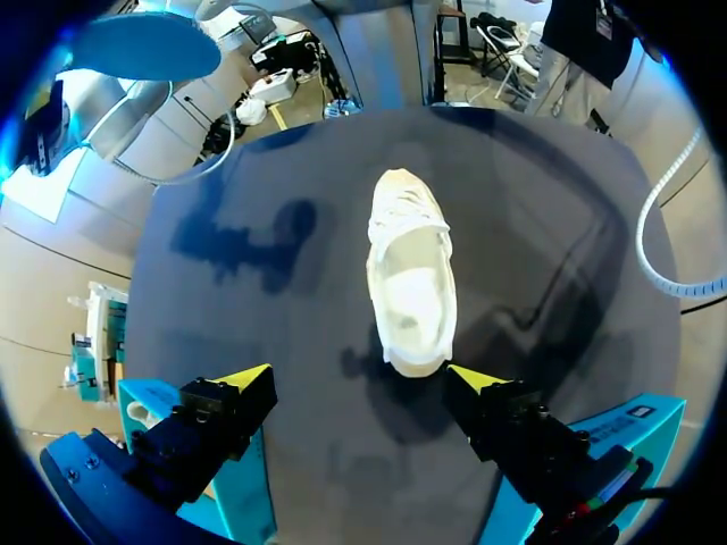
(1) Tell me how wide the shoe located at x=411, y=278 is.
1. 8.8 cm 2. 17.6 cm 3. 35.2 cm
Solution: 1
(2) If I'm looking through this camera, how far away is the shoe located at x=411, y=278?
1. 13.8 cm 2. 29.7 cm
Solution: 2
